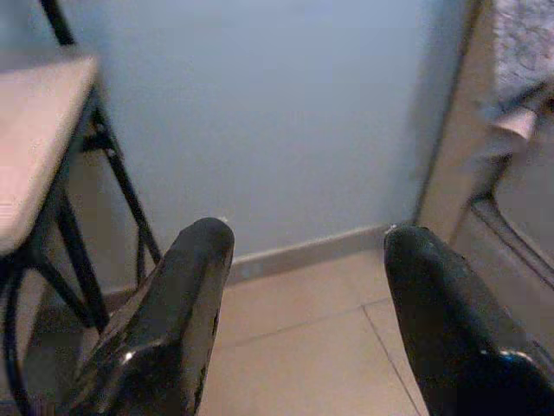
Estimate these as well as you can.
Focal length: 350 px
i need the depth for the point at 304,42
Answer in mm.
648mm
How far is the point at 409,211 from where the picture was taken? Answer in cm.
103.5cm
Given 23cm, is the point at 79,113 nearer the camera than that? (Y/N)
N
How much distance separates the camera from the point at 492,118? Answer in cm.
63.9cm
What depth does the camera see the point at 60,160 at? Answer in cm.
37.0cm
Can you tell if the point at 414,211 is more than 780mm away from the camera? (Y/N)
Y
